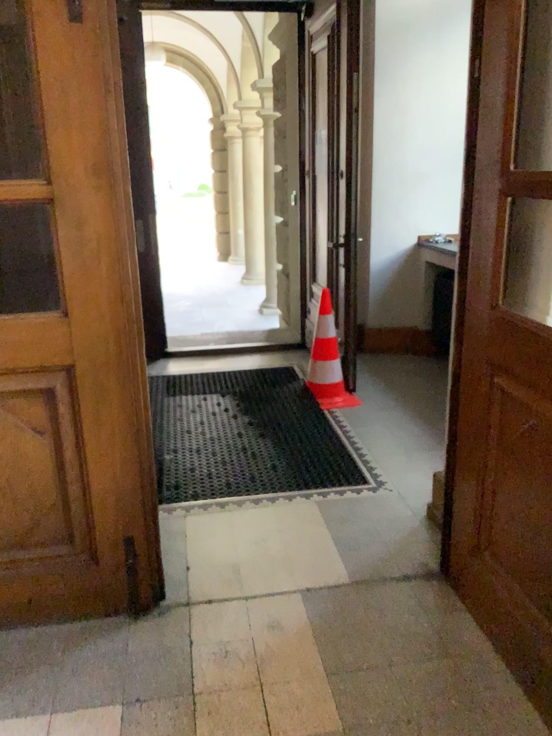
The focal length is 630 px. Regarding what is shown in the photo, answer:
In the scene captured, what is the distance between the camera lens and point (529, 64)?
178cm

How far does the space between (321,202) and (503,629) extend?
9.71 ft

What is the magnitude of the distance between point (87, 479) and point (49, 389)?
1.05 feet

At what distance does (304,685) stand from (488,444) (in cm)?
91

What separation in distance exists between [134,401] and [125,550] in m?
0.53

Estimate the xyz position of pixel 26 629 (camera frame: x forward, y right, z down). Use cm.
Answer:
(212, -83, 87)

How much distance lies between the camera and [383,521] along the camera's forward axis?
2.72 metres

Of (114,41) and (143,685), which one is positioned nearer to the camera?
(114,41)

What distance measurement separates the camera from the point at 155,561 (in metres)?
2.16

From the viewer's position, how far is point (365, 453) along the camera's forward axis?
11.0ft

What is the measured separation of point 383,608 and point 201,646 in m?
0.63

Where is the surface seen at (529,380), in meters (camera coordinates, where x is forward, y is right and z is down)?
(1.66, 0.67, 0.03)

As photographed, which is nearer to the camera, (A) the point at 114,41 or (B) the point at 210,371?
(A) the point at 114,41

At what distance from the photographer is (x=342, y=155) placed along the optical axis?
4.00 metres

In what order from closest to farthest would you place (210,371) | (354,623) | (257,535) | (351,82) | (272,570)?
(354,623)
(272,570)
(257,535)
(351,82)
(210,371)

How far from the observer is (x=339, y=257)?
4164 millimetres

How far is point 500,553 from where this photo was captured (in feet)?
6.25

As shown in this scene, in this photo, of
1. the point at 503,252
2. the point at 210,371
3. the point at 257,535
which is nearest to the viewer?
the point at 503,252

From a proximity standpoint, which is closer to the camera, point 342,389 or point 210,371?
point 342,389

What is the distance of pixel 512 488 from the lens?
181 centimetres

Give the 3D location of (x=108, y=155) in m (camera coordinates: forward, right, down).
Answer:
(1.72, -0.46, -0.59)

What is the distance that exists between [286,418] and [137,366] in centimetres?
200

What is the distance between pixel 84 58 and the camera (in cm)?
163
